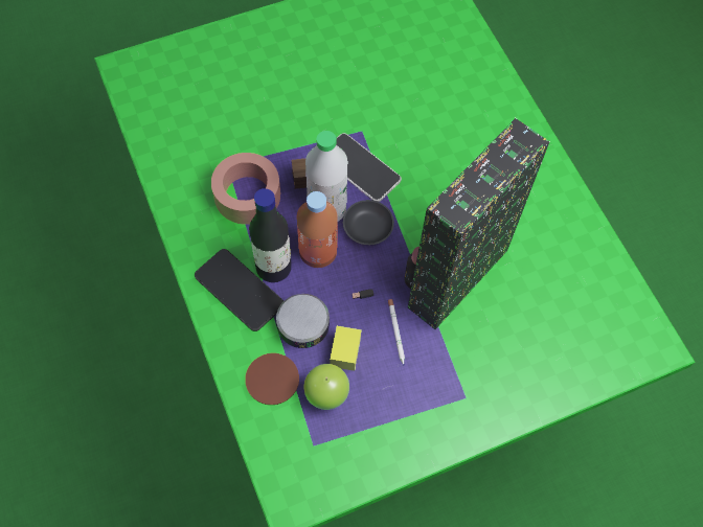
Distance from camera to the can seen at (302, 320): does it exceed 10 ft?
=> No
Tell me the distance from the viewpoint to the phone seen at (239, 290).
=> 4.9 ft
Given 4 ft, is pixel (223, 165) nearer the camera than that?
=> No
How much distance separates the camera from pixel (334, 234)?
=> 4.7 ft
